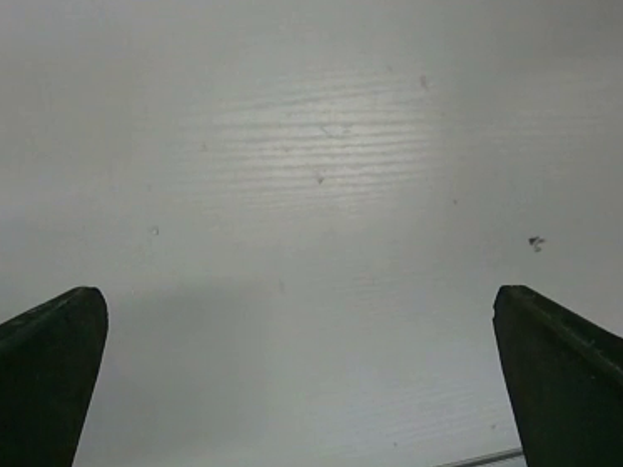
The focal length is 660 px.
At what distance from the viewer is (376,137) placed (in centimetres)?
33.8

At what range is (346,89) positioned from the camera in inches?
13.11

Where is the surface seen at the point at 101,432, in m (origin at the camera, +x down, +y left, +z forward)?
(0.095, 0.100, 0.311)

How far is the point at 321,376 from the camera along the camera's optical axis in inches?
13.21

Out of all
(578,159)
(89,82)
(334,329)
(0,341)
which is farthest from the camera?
(578,159)

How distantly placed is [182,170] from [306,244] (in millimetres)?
71

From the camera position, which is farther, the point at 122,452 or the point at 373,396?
the point at 373,396

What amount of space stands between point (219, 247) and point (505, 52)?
0.187m

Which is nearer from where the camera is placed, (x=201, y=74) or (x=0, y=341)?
(x=0, y=341)

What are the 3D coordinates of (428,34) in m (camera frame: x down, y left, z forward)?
(-0.106, -0.062, 0.343)

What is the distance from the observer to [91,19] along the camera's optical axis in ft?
0.994

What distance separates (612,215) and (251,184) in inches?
8.27

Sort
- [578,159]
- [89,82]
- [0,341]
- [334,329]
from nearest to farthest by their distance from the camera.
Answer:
[0,341]
[89,82]
[334,329]
[578,159]

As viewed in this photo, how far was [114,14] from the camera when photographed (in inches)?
12.02

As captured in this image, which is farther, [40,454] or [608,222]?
[608,222]

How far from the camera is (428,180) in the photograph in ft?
1.133

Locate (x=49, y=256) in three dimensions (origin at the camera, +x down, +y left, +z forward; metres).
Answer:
(0.010, 0.121, 0.302)

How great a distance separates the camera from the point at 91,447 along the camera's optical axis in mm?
310

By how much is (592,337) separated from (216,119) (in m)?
0.243

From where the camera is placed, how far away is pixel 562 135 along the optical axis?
0.363 m

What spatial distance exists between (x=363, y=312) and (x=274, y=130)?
0.340 feet

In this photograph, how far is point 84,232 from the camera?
306mm

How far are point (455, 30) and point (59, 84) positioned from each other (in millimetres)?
202
